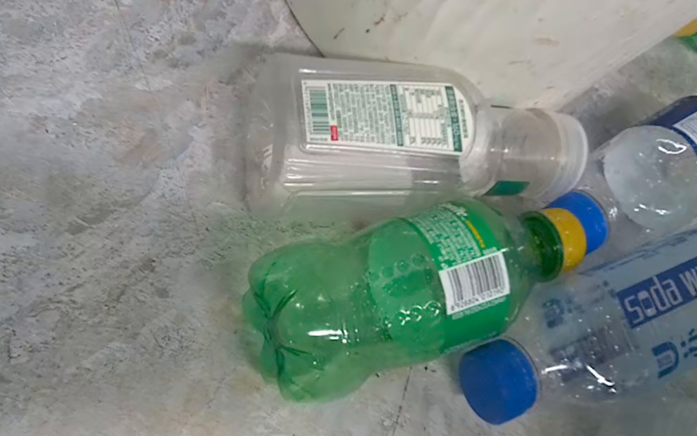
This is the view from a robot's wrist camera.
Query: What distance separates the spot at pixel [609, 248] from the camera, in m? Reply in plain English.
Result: The camera sees the spot at pixel [609, 248] at a depth of 0.328m.
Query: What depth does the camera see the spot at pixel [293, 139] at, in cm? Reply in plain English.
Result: The range from the camera to the spot at pixel [293, 139] is 23.8cm.
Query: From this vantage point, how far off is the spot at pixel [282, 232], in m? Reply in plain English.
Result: The depth of the spot at pixel [282, 232] is 0.284m.
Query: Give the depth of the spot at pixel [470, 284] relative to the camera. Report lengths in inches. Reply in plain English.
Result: The depth of the spot at pixel [470, 284] is 9.5in.
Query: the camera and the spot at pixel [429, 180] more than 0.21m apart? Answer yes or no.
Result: yes
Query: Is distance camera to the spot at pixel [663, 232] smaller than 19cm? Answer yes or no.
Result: no
